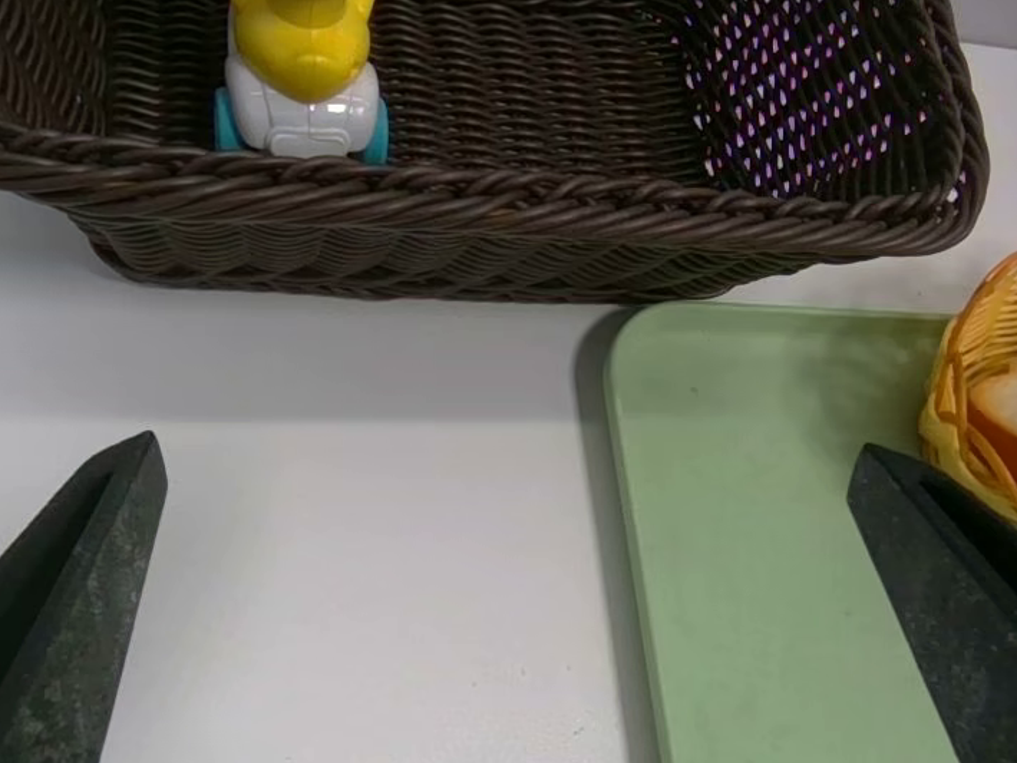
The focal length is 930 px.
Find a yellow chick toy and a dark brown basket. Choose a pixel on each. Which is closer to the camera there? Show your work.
Yellow chick toy: at (316, 29), depth ≈ 27.5 cm
Dark brown basket: at (680, 134), depth ≈ 37.4 cm
Comparison: 27.5 < 37.4
Answer: yellow chick toy
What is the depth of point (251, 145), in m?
0.296
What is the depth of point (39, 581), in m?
0.092
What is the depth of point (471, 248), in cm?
28.6
